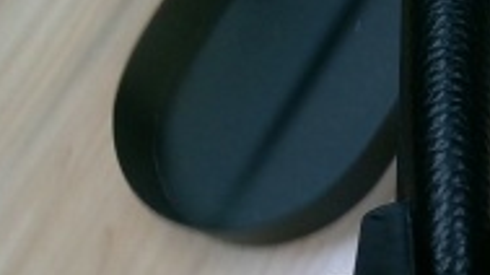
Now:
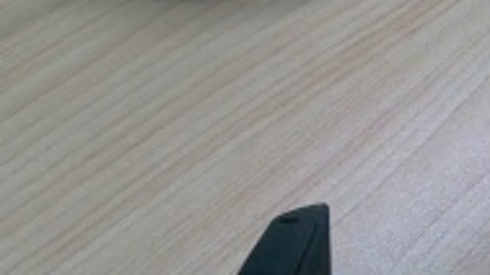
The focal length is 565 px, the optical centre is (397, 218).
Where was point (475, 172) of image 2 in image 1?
out of view
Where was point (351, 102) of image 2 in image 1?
out of view
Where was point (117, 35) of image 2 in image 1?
out of view
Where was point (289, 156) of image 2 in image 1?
out of view
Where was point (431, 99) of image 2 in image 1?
out of view
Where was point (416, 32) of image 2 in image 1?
hidden
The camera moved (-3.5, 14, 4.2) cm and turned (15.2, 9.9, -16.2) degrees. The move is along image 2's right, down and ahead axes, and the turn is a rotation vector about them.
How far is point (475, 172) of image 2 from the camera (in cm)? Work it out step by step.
Match in image 1: out of view, so can't triangulate
Depth by eye ~ 15.8 cm
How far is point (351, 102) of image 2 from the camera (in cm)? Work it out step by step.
Match in image 1: out of view, so can't triangulate
Depth by eye ~ 17.5 cm
